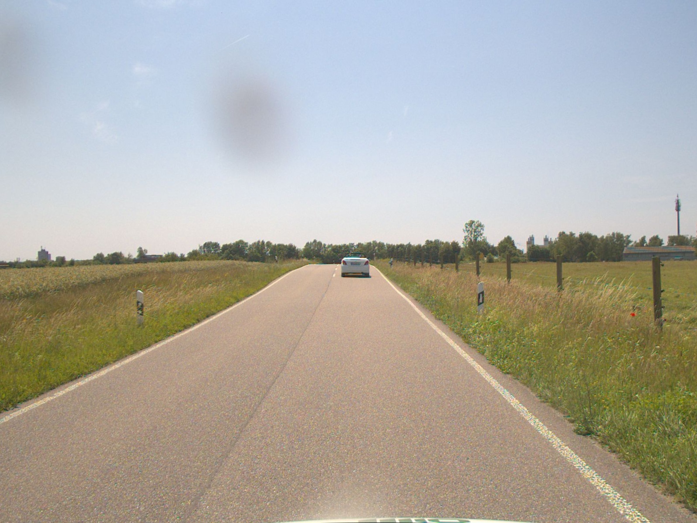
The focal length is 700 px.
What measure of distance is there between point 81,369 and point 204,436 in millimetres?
4779

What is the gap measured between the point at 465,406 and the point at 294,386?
2.10 m

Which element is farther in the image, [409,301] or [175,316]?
[409,301]

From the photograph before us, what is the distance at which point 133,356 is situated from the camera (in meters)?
11.8

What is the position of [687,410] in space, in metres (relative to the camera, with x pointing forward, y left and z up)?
(6.01, -2.95, -1.24)

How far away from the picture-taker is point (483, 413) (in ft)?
22.8

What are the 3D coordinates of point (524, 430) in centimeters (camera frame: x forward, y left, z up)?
(619, -156, -143)

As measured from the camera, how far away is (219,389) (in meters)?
8.40

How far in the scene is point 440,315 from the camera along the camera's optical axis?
57.2 feet

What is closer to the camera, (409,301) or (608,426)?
(608,426)

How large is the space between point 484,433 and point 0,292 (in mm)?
20213

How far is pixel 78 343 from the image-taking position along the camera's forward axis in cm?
1143

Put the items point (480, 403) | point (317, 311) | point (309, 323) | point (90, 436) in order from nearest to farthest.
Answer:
point (90, 436), point (480, 403), point (309, 323), point (317, 311)

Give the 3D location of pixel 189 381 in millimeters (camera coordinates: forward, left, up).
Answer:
(8995, 2003, -1444)

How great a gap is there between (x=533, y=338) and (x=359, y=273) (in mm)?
30395

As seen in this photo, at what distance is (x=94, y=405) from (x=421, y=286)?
17.8 meters

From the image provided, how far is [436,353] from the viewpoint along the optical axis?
36.0 feet

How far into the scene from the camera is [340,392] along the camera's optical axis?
7894 millimetres

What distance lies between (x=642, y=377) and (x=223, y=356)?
20.5 feet

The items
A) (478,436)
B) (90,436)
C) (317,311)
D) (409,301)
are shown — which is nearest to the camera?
(478,436)

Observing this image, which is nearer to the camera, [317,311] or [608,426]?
[608,426]

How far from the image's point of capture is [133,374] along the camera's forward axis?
32.3 ft

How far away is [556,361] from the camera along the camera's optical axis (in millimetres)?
8754
